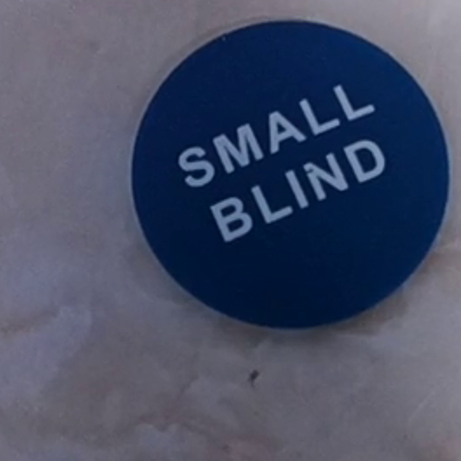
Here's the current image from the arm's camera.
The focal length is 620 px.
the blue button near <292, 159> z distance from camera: 9.2 cm
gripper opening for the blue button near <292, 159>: 4.9 cm
